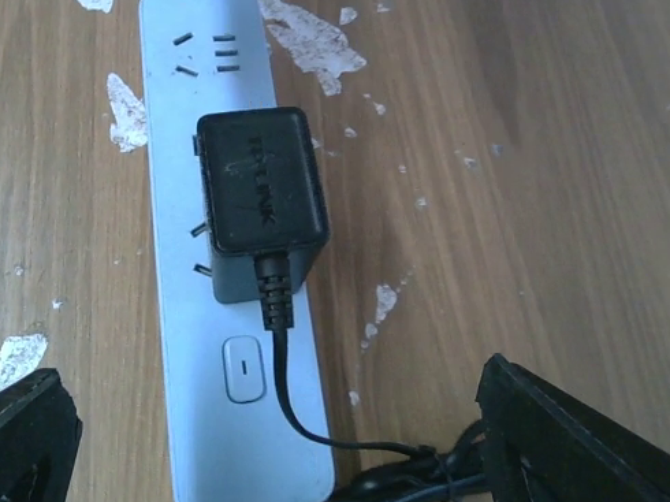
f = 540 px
> Which way does the grey power strip at (241, 464) have to go in the picture to reach the plug at (260, 170)? Up or down?
up
> Looking at the gripper camera image, is the plug at (260, 170) wider than 6 centimetres?
no
